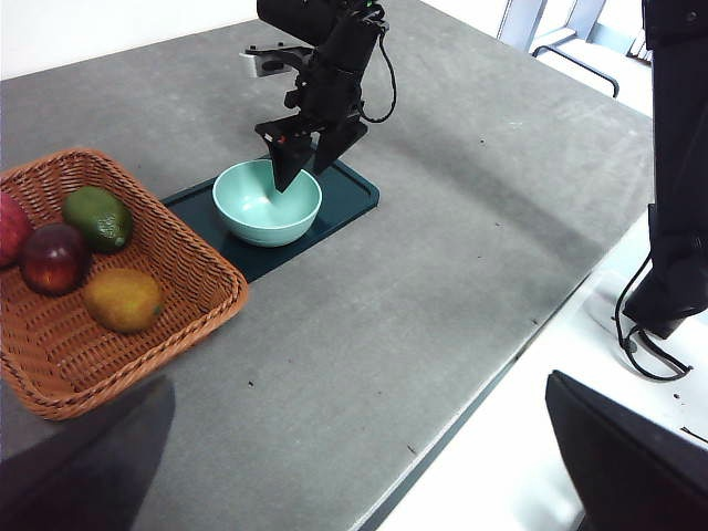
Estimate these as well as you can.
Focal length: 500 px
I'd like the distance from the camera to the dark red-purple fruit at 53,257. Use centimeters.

45.8 centimeters from the camera.

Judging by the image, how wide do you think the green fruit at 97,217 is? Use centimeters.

Around 4.9 centimeters across.

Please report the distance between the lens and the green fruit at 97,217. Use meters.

Approximately 0.500 meters.

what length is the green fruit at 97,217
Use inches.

It comes to about 2.9 inches.

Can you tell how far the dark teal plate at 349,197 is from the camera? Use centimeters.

Its depth is about 66.6 centimeters.

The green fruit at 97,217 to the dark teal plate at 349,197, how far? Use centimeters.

Around 29.8 centimeters.

